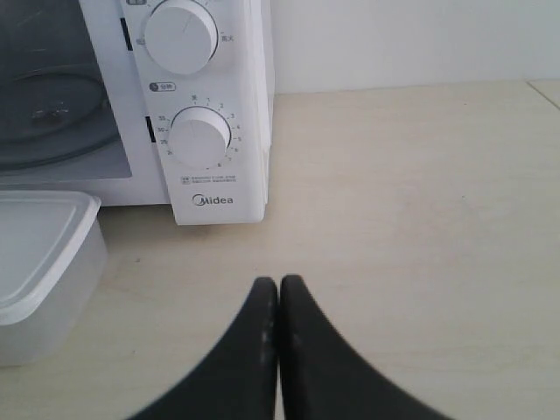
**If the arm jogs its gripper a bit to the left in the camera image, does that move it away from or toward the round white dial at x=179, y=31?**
toward

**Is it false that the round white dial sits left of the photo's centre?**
no

